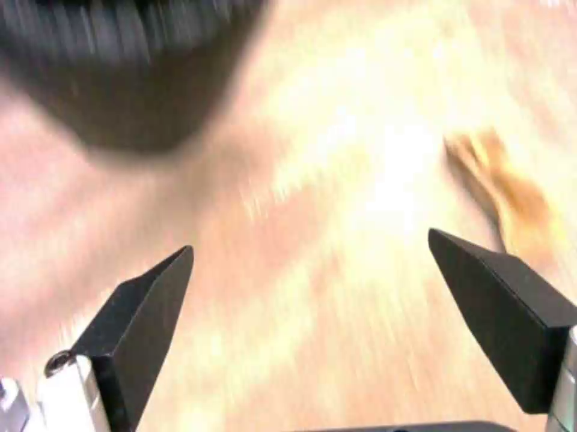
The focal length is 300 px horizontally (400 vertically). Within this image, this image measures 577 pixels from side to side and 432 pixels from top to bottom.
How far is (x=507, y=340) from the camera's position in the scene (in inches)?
3.34

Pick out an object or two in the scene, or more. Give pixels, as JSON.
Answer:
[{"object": "bin", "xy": [119, 72]}]

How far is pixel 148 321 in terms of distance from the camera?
8.9 cm

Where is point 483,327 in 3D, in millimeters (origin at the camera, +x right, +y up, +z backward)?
(64, -28, -97)

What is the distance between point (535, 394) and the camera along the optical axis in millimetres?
79

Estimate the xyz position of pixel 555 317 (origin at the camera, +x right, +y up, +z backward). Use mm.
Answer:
(66, -19, -73)

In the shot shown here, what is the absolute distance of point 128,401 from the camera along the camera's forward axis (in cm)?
7.7

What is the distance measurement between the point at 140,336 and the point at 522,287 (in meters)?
0.109

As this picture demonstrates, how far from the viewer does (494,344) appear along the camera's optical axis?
9.1cm

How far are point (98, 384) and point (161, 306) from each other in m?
0.027

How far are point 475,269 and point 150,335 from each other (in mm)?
106

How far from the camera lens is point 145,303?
8.7 cm

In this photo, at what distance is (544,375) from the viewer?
0.247ft

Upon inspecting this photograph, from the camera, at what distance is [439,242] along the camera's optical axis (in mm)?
123
